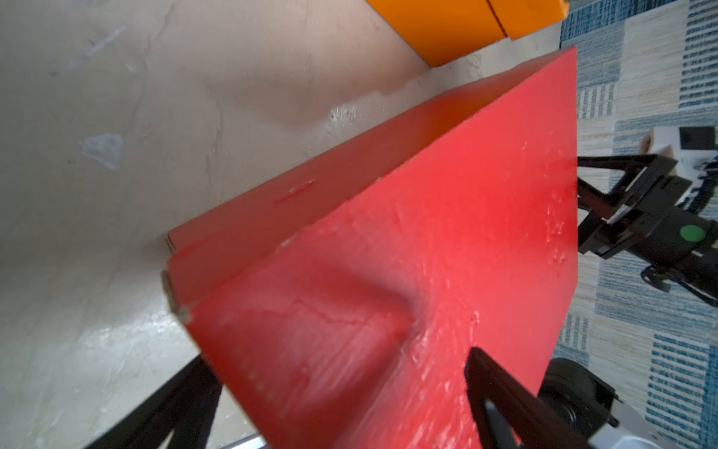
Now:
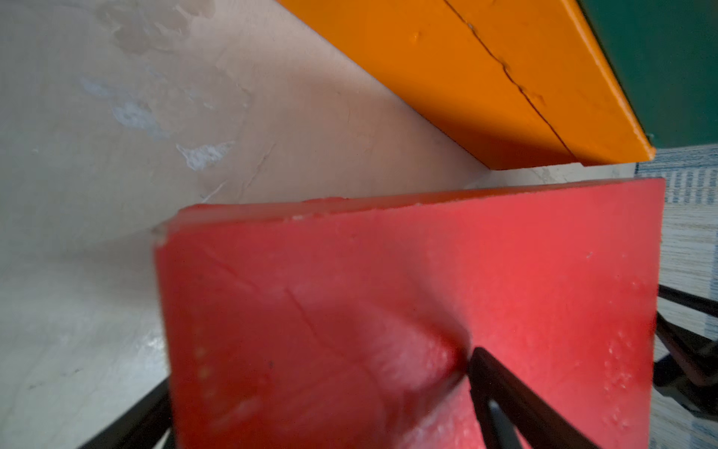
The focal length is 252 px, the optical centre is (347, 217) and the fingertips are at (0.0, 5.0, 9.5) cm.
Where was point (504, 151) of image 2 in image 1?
[440, 43]
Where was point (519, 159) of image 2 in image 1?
[455, 50]
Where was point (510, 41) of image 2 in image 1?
out of view
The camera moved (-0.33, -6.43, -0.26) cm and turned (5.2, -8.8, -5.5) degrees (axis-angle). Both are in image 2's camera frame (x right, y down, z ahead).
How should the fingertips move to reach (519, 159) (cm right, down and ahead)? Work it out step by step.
In image 1: (455, 50)
Lens distortion: small, but non-square pixels can throw off triangulation
Depth ≈ 23.6 cm
Right of the camera ≈ 16.2 cm
Down from the camera ≈ -5.1 cm
Offset = (right, down, depth) − fingertips = (16.2, -5.1, 23.6) − (0.0, 5.0, 9.5) = (16.2, -10.1, 14.1) cm
Between the fingers? no
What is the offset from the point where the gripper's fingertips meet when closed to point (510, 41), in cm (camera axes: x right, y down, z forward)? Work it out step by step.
In image 1: out of view, so can't triangulate
Depth ≈ 13.8 cm
Right of the camera ≈ 9.0 cm
Down from the camera ≈ -9.1 cm
Offset = (right, down, depth) − fingertips = (9.0, -9.1, 13.8) − (0.0, 5.0, 9.5) = (9.0, -14.1, 4.3) cm
Between the fingers? no
